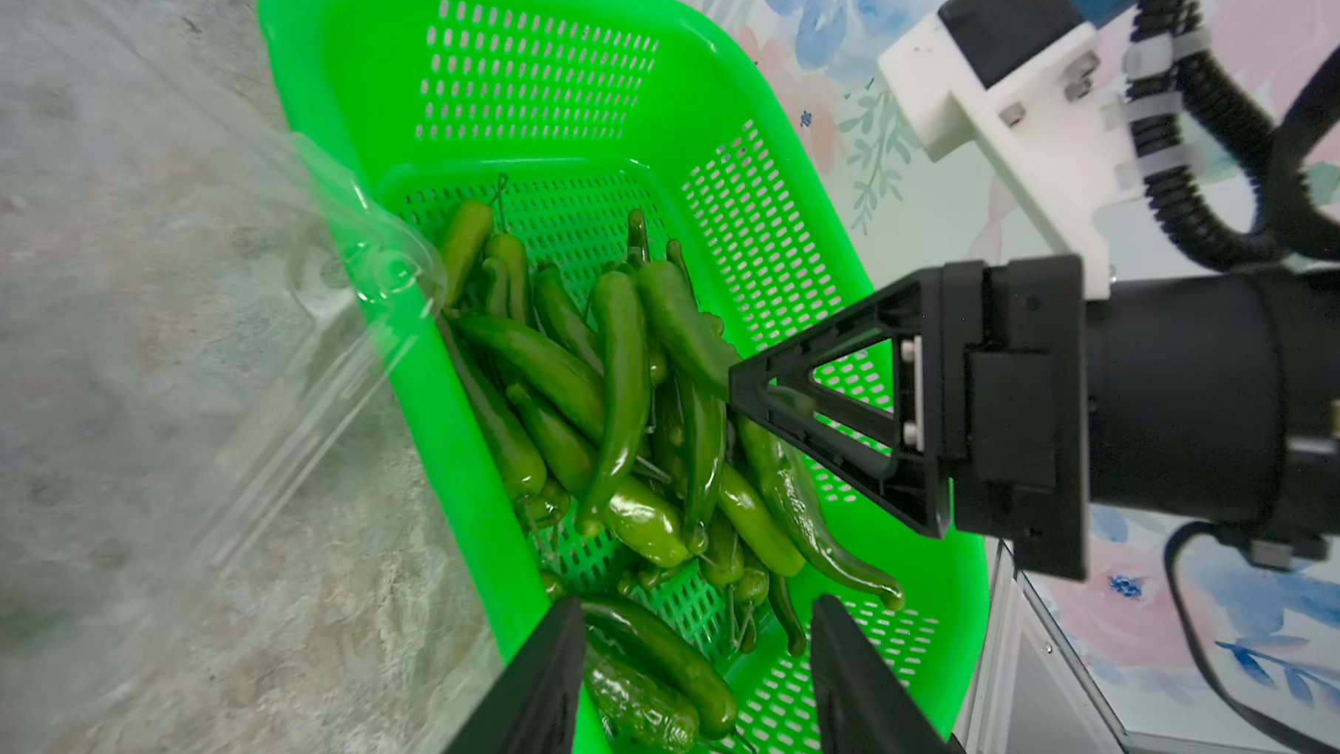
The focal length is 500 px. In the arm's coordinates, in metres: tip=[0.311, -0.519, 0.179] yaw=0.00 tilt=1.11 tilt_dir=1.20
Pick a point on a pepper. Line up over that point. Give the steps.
Pepper: at (638, 630)
Spot straight below the gripper: (470, 627)
Offset right in the picture ≈ 0.064 m
Offset up in the picture ≈ -0.001 m
Picture right, in the arm's axes = (cos(yaw), sin(yaw)) = (cos(0.00), sin(0.00)) = (1.000, 0.000)
Picture up, in the arm's axes = (-sin(yaw), cos(yaw)) = (0.000, 1.000)
Move = offset right × picture right + offset up × picture up = 0.064 × (1.000, 0.000) + (-0.001) × (0.000, 1.000) = (0.064, -0.001) m
Goal = tip + move = (0.311, -0.519) + (0.064, -0.001) = (0.375, -0.520) m
Distance to move = √(0.064² + (-0.001)²) = 0.064 m
Lined up before moving (within 0.02 m)? 0.064 ≥ 0.02, so no
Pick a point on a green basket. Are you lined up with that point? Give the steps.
Green basket: at (466, 63)
Spot straight below the gripper: (470, 627)
Offset right in the picture ≈ -0.067 m
Offset up in the picture ≈ 0.218 m
Picture right, in the arm's axes = (cos(yaw), sin(yaw)) = (cos(0.00), sin(0.00)) = (1.000, 0.000)
Picture up, in the arm's axes = (-sin(yaw), cos(yaw)) = (0.000, 1.000)
Move = offset right × picture right + offset up × picture up = -0.067 × (1.000, 0.000) + 0.218 × (0.000, 1.000) = (-0.067, 0.218) m
Goal = tip + move = (0.311, -0.519) + (-0.067, 0.218) = (0.244, -0.301) m
Distance to move = √((-0.067)² + 0.218²) = 0.228 m
Lined up (within 0.02 m)? 0.228 ≥ 0.02, so no
